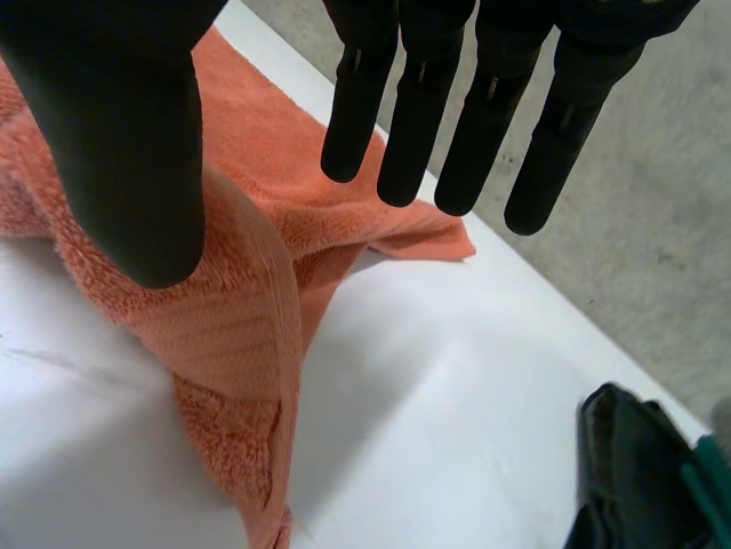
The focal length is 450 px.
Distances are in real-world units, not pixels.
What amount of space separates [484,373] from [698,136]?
1.195ft

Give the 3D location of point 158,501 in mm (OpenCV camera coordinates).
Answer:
(-65, 74, 143)

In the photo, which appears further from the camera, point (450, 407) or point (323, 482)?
point (450, 407)

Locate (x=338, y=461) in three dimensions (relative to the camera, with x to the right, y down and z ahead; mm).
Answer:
(-10, 81, 192)

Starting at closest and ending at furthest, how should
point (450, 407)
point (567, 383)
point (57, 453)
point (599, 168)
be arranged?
point (57, 453) → point (450, 407) → point (567, 383) → point (599, 168)

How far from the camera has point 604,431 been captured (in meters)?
0.296

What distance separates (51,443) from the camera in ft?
0.455

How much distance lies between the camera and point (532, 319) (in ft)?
1.378

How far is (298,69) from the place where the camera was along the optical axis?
0.597m

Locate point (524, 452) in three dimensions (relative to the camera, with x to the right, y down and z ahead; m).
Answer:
(0.096, 0.107, 0.264)

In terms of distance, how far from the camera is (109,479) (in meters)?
0.140

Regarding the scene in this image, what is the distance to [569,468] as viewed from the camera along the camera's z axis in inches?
10.97

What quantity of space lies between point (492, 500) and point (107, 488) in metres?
0.173

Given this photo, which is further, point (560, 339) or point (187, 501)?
point (560, 339)

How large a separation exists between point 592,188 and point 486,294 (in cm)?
22.0

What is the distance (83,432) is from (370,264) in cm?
20.7

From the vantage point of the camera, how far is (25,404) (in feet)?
0.464

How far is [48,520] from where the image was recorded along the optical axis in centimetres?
12.6

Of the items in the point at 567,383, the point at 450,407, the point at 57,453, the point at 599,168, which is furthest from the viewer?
the point at 599,168

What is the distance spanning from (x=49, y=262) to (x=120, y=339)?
43mm

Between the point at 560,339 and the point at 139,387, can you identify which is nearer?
the point at 139,387

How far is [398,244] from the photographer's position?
35.5 cm
